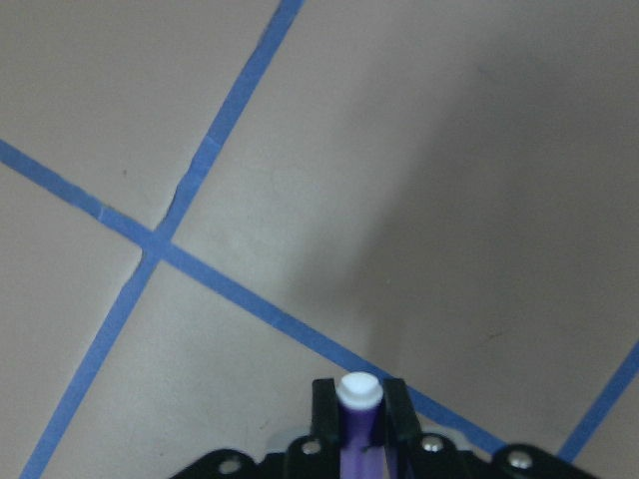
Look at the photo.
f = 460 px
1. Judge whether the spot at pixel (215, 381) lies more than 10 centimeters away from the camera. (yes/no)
Yes.
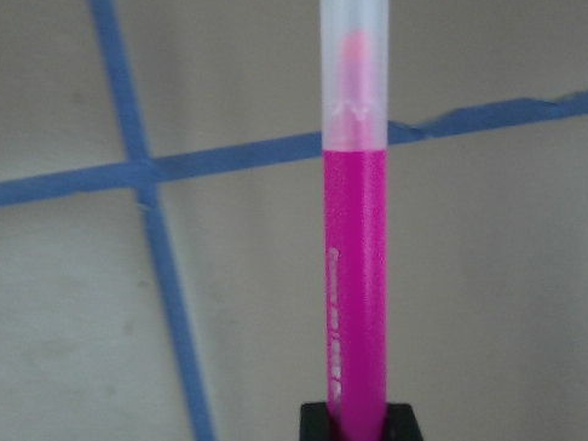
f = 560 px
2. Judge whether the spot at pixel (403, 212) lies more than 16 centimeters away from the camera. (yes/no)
Yes.
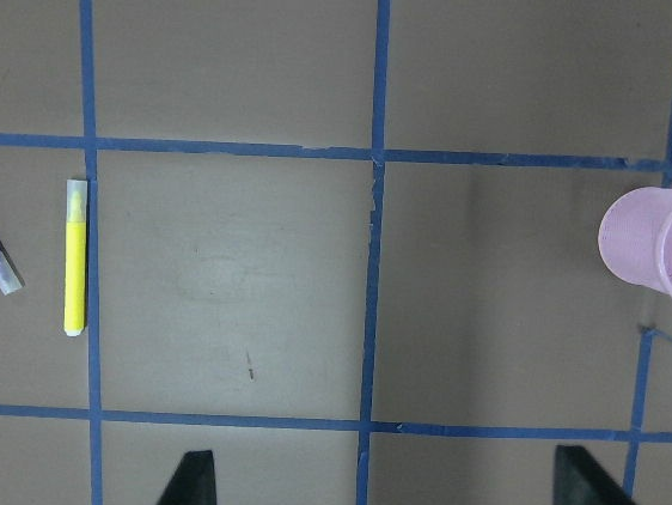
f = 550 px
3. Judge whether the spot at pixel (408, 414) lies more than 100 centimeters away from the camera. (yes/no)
No.
